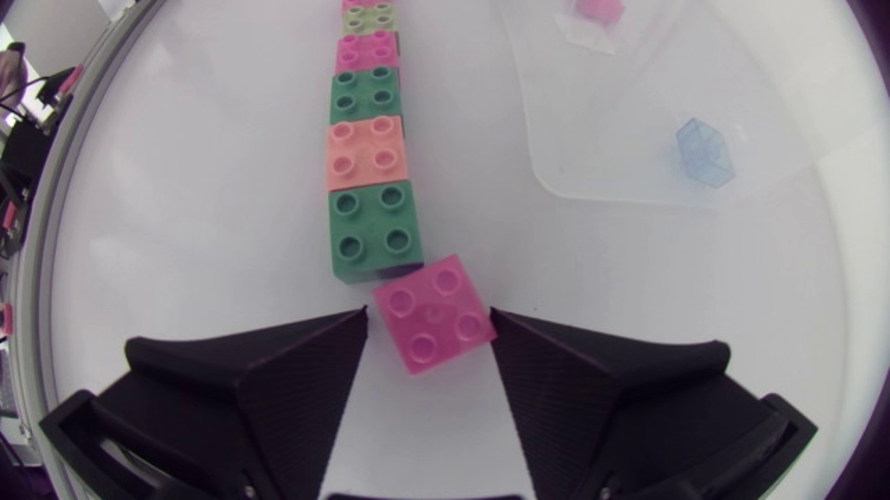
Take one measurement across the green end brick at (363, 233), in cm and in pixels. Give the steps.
True size ≈ 3.0 cm
Edges: (331, 238), (417, 226)
Size in the image = √((417 - 331)² + (238 - 226)²) = 87 px
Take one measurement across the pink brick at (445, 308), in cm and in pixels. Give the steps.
True size ≈ 3.4 cm
Edges: (391, 333), (476, 295)
Size in the image = √((476 - 391)² + (333 - 295)²) = 93 px
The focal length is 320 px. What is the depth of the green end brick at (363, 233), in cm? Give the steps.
Depth = focal length · true size / size in the image = 320 · 3.0 / 87 = 11.0 cm
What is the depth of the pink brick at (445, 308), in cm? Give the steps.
Depth = focal length · true size / size in the image = 320 · 3.4 / 93 = 11.7 cm
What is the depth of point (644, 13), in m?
0.209
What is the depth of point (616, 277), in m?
0.124
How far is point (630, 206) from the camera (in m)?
0.135
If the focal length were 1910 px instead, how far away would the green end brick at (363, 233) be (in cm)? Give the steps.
Depth = focal length · true size / size in the image = 1910 · 3.0 / 87 = 65.9 cm
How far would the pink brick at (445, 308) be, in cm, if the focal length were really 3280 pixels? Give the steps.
Depth = focal length · true size / size in the image = 3280 · 3.4 / 93 = 119.9 cm
